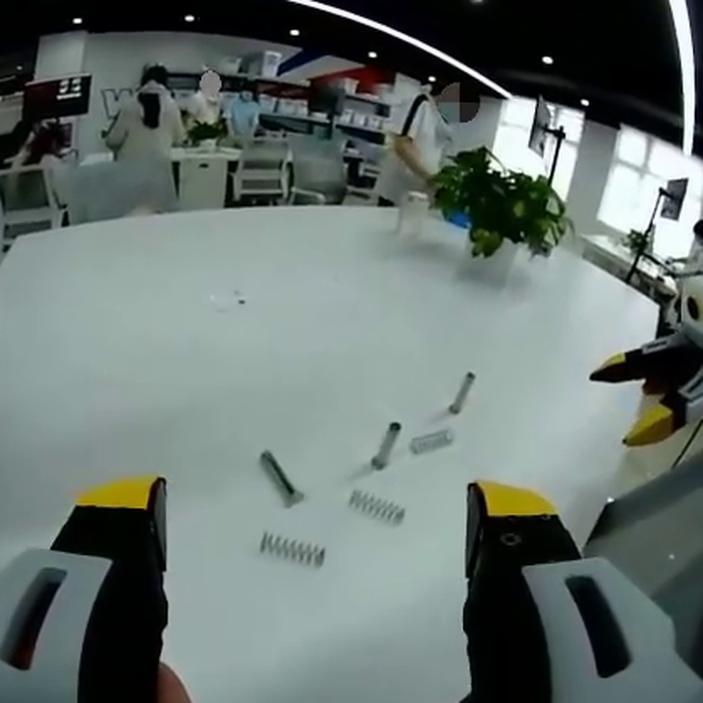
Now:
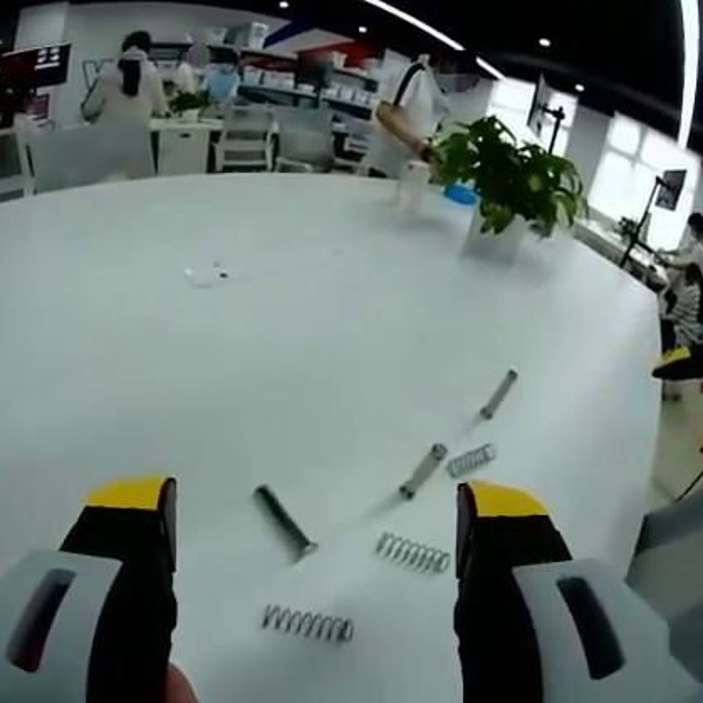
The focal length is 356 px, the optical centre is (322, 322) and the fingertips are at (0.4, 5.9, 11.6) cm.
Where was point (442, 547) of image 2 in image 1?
[401, 504]
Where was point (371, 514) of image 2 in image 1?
[348, 477]
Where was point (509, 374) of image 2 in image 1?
[468, 376]
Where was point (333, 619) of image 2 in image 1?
[312, 547]
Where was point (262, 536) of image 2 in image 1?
[264, 487]
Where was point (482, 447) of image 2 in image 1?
[441, 431]
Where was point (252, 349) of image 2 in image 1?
[263, 357]
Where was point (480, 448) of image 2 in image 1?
[440, 432]
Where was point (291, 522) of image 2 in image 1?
[286, 478]
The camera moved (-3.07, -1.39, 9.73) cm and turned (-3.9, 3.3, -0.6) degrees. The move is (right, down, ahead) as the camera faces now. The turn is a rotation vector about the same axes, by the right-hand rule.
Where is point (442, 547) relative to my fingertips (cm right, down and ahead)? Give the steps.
Match in image 1: (401, 504)
Lens distortion: too large to triangulate
Depth ≈ 21.0 cm
Right of the camera ≈ 8.7 cm
Down from the camera ≈ 16.3 cm
Offset = (right, down, depth) − fingertips = (8.7, 16.3, 21.0) − (0.4, 5.9, 11.6) = (8.3, 10.4, 9.4) cm
Between the fingers? no
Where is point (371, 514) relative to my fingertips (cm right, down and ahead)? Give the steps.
Match in image 1: (348, 477)
Lens distortion: too large to triangulate
Depth ≈ 22.9 cm
Right of the camera ≈ 3.5 cm
Down from the camera ≈ 13.8 cm
Offset = (right, down, depth) − fingertips = (3.5, 13.8, 22.9) − (0.4, 5.9, 11.6) = (3.1, 7.9, 11.3) cm
Between the fingers? no
